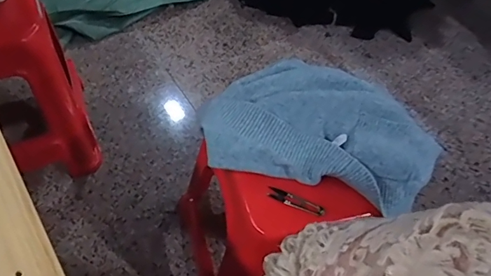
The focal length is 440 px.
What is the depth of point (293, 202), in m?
0.76
